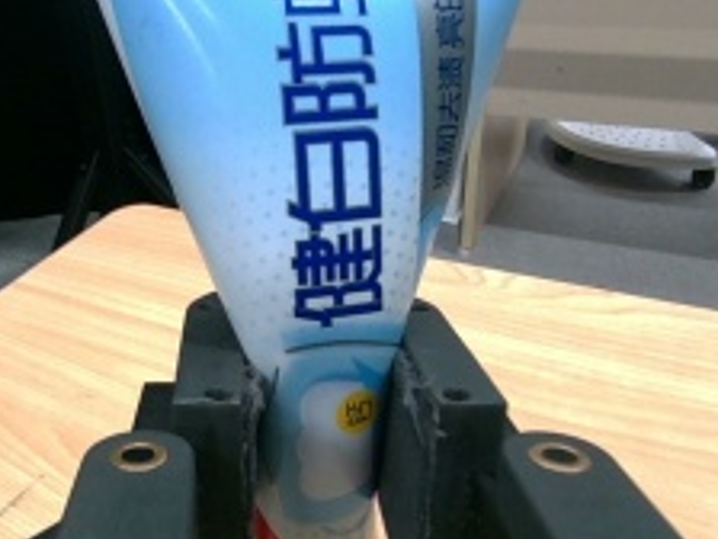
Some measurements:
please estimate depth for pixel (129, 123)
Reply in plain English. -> Close to 145.9 cm.
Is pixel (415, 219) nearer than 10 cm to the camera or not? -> Yes
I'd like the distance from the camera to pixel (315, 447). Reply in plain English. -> Close to 8.6 cm.
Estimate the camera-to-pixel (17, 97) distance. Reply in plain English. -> 143.2 cm.
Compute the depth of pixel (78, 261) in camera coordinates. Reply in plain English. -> Maybe 48.2 cm.
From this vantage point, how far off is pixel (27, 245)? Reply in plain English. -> About 165.3 cm from the camera.
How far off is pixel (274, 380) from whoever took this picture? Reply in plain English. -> 8.4 cm from the camera.
